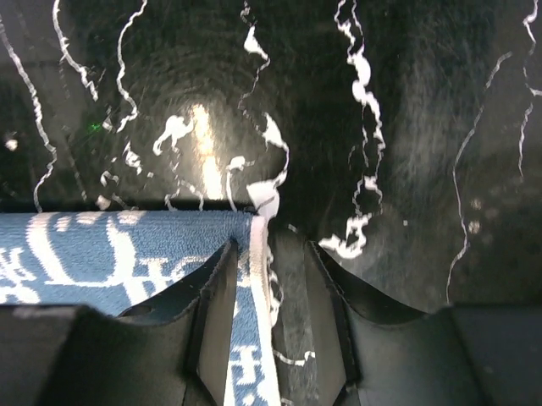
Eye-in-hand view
Looking at the image, how far left or right of the fingertips is the blue towel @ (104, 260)? -> Left by 0.079 metres.
